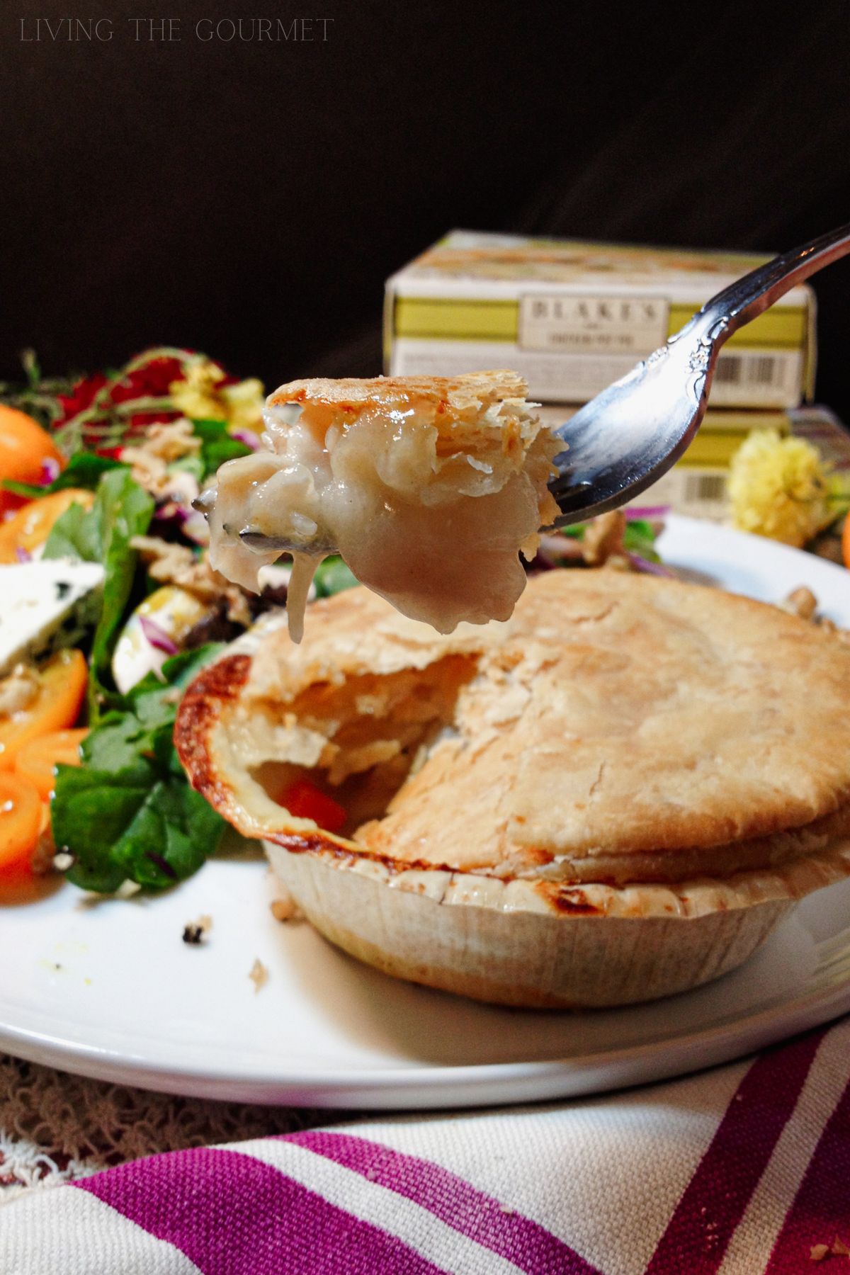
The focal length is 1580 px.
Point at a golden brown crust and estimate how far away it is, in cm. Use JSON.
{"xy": [406, 390], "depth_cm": 24.1}
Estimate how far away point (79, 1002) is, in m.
0.28
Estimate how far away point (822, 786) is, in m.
0.27
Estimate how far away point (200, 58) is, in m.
0.35
